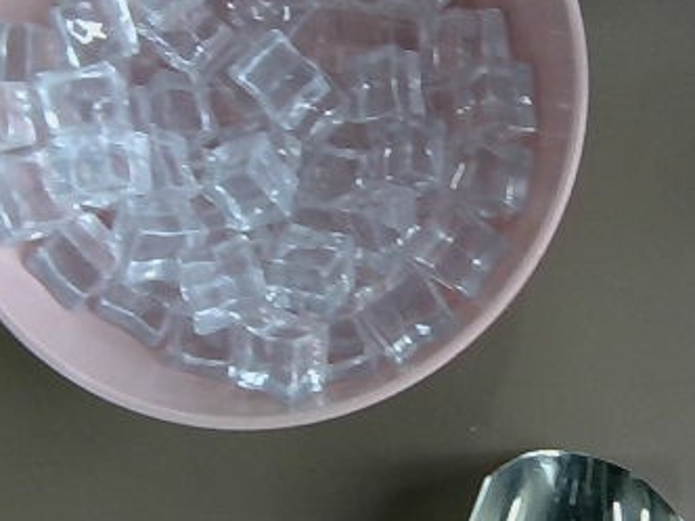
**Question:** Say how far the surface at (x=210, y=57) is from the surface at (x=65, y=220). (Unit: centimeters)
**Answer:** About 7.8 cm.

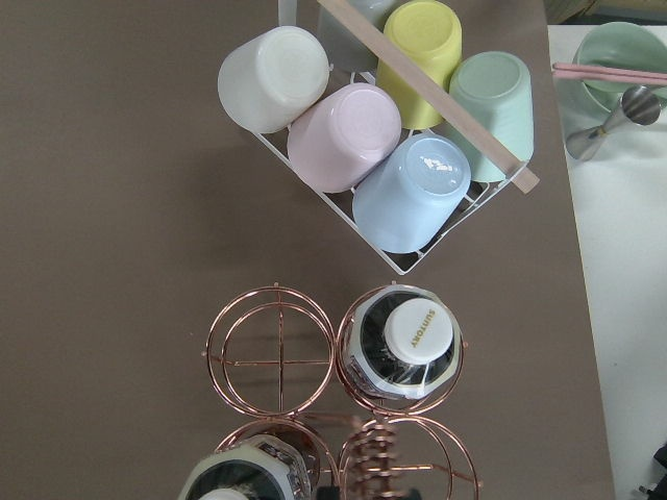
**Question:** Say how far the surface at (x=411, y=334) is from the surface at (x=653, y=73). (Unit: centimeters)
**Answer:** About 51.0 cm.

